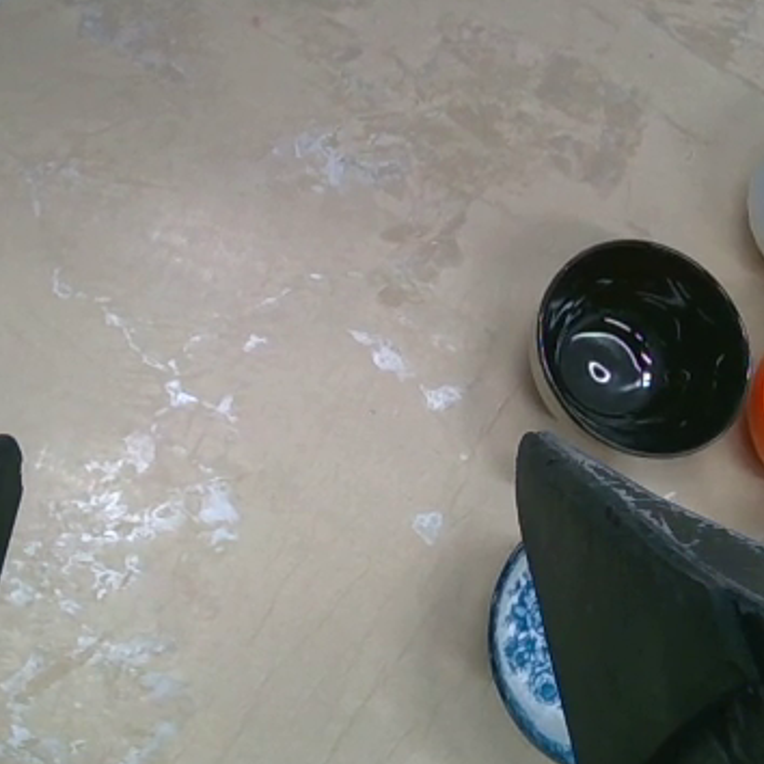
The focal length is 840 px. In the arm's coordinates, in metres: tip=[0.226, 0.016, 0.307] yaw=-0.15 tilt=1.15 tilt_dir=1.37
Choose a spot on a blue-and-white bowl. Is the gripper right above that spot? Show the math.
Blue-and-white bowl: pixel (521, 659)
Spot straight below the gripper: (227, 538)
Offset right in the image ≈ 0.144 m
Offset up in the image ≈ -0.058 m
Image right, in the arm's axes = (cos(yaw), sin(yaw)) = (cos(-0.15), sin(-0.15)) = (0.989, -0.149)
Image up, in the arm's axes = (-sin(yaw), cos(yaw)) = (0.149, 0.989)
Move = offset right * image right + offset up * image up = 0.144 * (0.989, -0.149) + (-0.058) * (0.149, 0.989) = (0.134, -0.079) m
Goal = tip + move = (0.226, 0.016) + (0.134, -0.079) = (0.360, -0.063) m
Length of the move = sqrt(0.134^2 + (-0.079)^2) = 0.156 m
Lined up (within 0.02 m)? 0.156 >= 0.02, so no
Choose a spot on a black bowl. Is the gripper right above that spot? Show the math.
Black bowl: pixel (639, 352)
Spot straight below the gripper: (227, 538)
Offset right in the image ≈ 0.222 m
Offset up in the image ≈ 0.097 m
Image right, in the arm's axes = (cos(yaw), sin(yaw)) = (cos(-0.15), sin(-0.15)) = (0.989, -0.149)
Image up, in the arm's axes = (-sin(yaw), cos(yaw)) = (0.149, 0.989)
Move = offset right * image right + offset up * image up = 0.222 * (0.989, -0.149) + 0.097 * (0.149, 0.989) = (0.234, 0.063) m
Goal = tip + move = (0.226, 0.016) + (0.234, 0.063) = (0.460, 0.079) m
Length of the move = sqrt(0.234^2 + 0.063^2) = 0.242 m
Lined up (within 0.02 m)? 0.242 >= 0.02, so no
